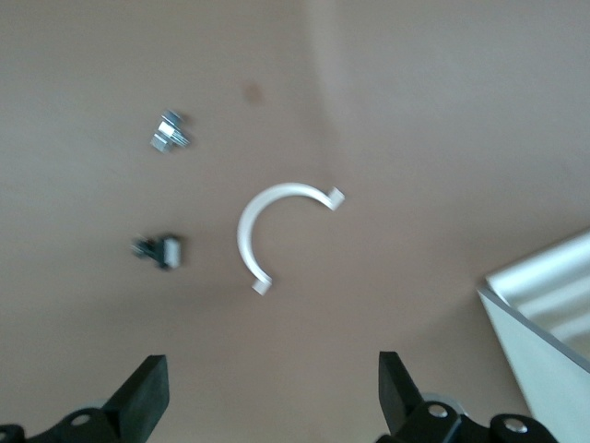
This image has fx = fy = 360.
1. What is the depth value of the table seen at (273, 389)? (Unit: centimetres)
roughly 60.8 cm
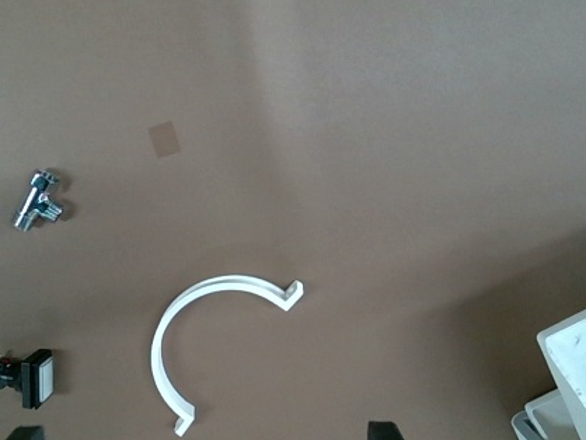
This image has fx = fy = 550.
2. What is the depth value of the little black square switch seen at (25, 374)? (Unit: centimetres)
roughly 50.6 cm
